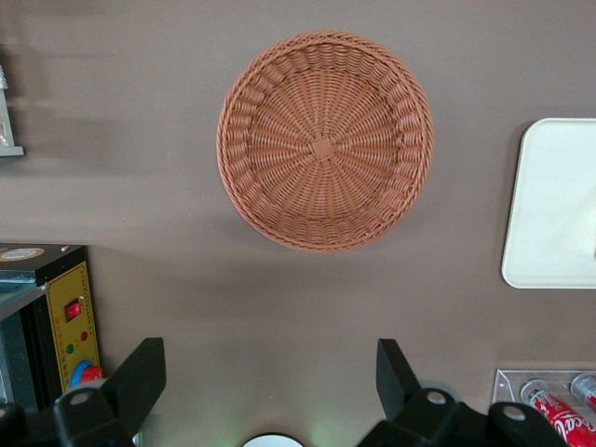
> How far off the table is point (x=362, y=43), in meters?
It's 0.058 meters up.
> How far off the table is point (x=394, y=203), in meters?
It's 0.046 meters up.
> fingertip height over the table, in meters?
The drop is 0.412 meters.
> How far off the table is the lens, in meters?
It's 0.557 meters up.
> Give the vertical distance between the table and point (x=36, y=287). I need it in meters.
Its height is 0.125 meters.
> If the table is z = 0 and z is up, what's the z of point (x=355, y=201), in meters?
Its height is 0.015 meters.
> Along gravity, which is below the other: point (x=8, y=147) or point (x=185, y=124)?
It's point (x=185, y=124).
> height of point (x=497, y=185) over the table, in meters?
Its height is 0.000 meters.
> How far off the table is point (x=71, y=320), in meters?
Its height is 0.069 meters.
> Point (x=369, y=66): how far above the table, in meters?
Its height is 0.036 meters.
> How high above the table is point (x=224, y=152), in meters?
Its height is 0.056 meters.
